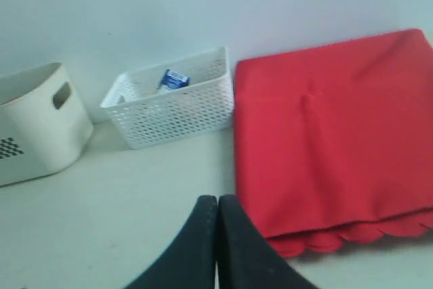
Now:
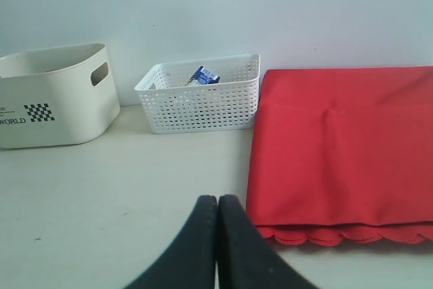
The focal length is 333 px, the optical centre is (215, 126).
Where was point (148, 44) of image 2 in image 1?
[108, 54]
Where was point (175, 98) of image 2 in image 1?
[145, 109]
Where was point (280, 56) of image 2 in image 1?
[249, 45]
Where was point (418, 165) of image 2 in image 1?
[407, 143]
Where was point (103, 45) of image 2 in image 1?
[60, 63]
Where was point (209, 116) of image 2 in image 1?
[185, 122]
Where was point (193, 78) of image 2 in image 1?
[162, 83]
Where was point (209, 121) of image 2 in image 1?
[186, 127]
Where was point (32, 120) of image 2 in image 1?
[1, 157]
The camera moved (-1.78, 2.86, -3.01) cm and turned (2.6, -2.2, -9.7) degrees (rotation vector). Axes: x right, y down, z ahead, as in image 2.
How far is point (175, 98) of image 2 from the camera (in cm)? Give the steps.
Match in image 1: (145, 109)
Lens distortion: small
Without the rotation = (145, 109) rotated by (-2.6, 2.2, 9.7) degrees = (161, 114)
Parallax in y = 114 - 98 = 16 px
Pixels from centre = 114 - 126 = -12 px
Depth = (focal length · move down - pixels from centre · move ahead) / parallax = (333 · 2.86 - (-12) · (-3.01)) / 16 = (952.38 - 36.12) / 16 = 916.26 / 16 = 57.3 cm
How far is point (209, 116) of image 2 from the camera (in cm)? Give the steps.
Match in image 1: (185, 122)
Lens distortion: small
Without the rotation = (185, 122) rotated by (-2.6, 2.2, 9.7) degrees = (198, 133)
Parallax in y = 133 - 116 = 17 px
Pixels from centre = 133 - 126 = 7 px
Depth = (focal length · move down - pixels from centre · move ahead) / parallax = (333 · 2.86 - 7 · (-3.01)) / 17 = (952.38 - (-21.07)) / 17 = 973.45 / 17 = 57.3 cm
